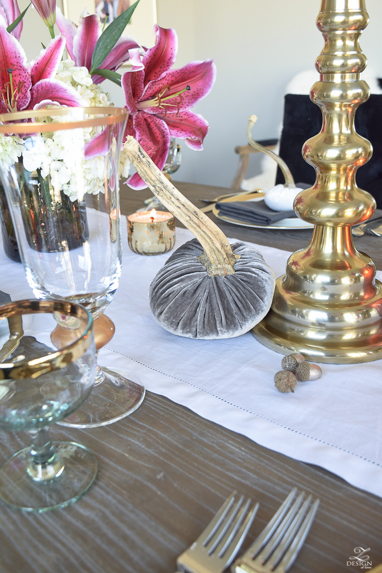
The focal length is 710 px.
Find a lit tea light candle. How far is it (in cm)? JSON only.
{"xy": [151, 232], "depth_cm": 97.3}
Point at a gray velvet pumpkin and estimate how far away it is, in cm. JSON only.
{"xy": [212, 294], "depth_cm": 73.6}
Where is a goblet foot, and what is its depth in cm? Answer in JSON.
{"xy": [108, 401], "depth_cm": 67.4}
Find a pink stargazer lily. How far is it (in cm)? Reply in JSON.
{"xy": [166, 100], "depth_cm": 81.9}
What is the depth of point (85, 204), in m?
0.651
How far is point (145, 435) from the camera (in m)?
0.639
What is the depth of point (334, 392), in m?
0.675
